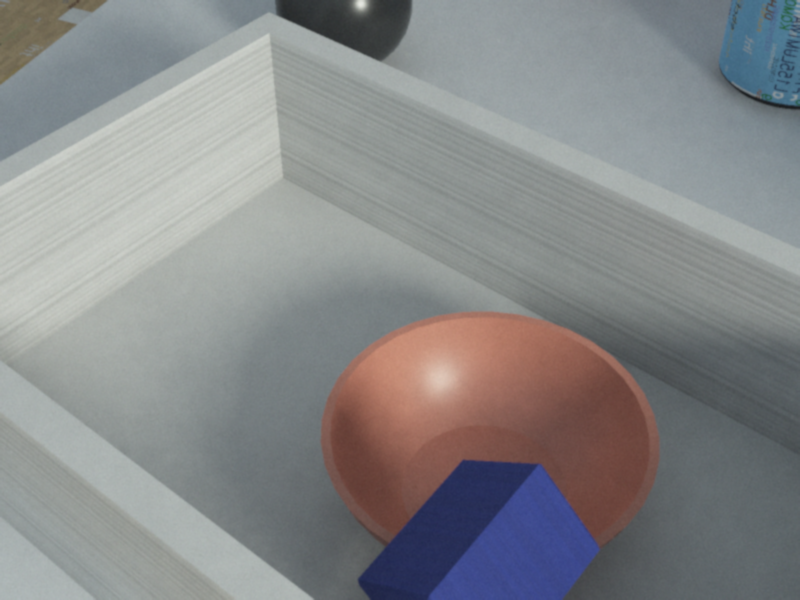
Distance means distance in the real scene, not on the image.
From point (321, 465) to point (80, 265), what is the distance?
0.405ft

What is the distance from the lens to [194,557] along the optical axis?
27.6cm

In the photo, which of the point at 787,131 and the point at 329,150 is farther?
the point at 787,131

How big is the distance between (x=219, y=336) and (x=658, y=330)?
0.532 feet

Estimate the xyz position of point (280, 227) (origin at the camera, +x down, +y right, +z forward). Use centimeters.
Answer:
(-3.0, -5.0, 47.8)

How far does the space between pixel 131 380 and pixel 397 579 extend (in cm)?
17.1

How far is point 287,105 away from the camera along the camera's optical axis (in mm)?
472

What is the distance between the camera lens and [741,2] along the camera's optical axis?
1.737 ft

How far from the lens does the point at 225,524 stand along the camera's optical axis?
0.370 m

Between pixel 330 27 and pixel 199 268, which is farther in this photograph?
pixel 330 27

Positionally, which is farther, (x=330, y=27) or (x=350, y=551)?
(x=330, y=27)

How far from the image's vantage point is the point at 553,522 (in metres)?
0.288

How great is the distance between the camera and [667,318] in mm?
395

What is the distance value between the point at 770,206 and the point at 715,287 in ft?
0.447

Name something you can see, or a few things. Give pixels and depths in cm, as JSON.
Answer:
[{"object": "block", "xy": [485, 540], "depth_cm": 27.6}]

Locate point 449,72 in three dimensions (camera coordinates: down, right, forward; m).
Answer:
(-0.114, 0.025, 0.570)

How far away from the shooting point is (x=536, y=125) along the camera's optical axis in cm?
53.6

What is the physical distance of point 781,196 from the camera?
497 millimetres
